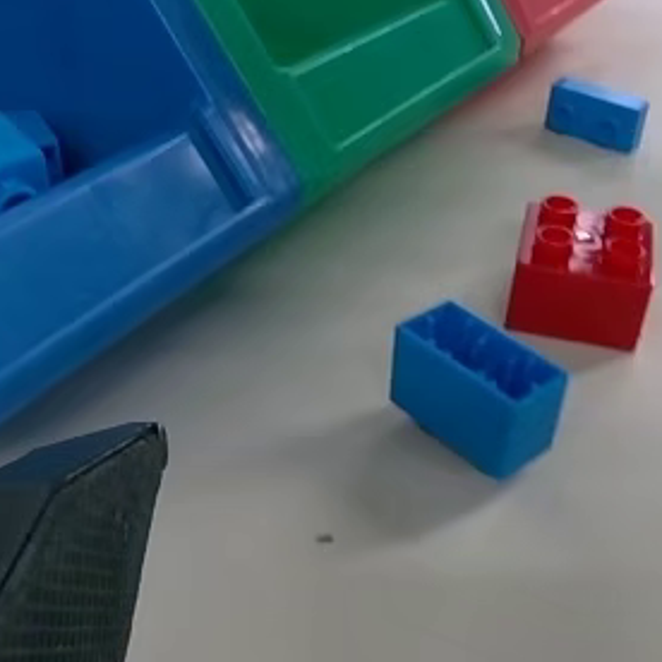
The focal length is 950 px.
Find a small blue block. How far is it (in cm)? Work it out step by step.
Pixel: (476, 387)
Edges: (397, 337), (551, 439)
Size in pixels = √((551 − 397)² + (439 − 337)²) = 185 px
Physical size ≈ 3.5 cm
Distance = focal length × physical size ÷ size in pixels = 950 × 3.5 ÷ 185 = 18.0 cm
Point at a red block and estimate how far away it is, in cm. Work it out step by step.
Pixel: (581, 284)
Edges: (518, 259), (653, 283)
Size in pixels = √((653 − 518)² + (283 − 259)²) = 137 px
Physical size ≈ 3.0 cm
Distance = focal length × physical size ÷ size in pixels = 950 × 3.0 ÷ 137 = 20.8 cm
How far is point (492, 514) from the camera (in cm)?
17.5
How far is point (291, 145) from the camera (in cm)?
20.2
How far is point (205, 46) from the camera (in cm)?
18.5
